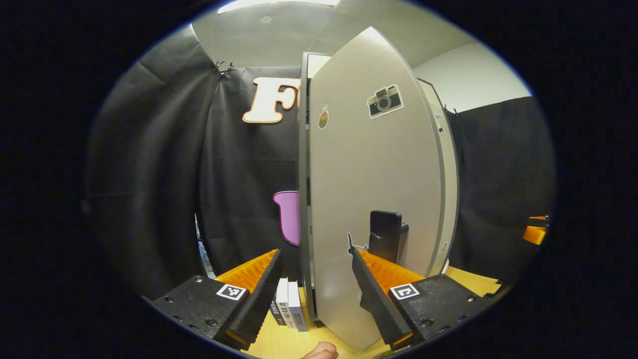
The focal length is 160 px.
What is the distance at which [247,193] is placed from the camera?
0.622 m

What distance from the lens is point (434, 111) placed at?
15.25 inches

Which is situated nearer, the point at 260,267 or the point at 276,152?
the point at 260,267

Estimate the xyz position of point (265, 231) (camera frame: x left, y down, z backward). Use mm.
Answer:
(227, 241, -635)

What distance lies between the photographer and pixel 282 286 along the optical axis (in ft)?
1.394

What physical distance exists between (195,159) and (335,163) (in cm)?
56.6

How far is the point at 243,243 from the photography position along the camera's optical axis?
0.602 metres

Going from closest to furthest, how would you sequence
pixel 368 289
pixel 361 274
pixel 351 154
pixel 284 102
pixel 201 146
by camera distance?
pixel 368 289, pixel 361 274, pixel 351 154, pixel 201 146, pixel 284 102

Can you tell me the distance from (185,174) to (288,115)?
518 millimetres

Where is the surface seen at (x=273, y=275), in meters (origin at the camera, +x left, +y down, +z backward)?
(0.035, 0.082, -0.100)

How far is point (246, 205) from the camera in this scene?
61.8 centimetres

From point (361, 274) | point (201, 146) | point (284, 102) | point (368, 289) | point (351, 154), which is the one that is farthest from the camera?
point (284, 102)

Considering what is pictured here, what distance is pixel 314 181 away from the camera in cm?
30.5

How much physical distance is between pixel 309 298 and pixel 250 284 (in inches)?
13.79

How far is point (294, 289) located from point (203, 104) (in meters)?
0.908

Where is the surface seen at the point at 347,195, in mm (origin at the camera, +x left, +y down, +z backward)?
(-42, 21, -226)

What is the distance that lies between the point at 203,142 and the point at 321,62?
57.2 cm

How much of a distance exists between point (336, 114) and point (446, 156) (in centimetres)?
39.4

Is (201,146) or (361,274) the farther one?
(201,146)

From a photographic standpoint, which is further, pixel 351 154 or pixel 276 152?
pixel 276 152

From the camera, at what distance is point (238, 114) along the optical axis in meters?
0.603

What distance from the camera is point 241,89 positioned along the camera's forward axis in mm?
598

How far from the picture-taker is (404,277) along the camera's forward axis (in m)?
0.079
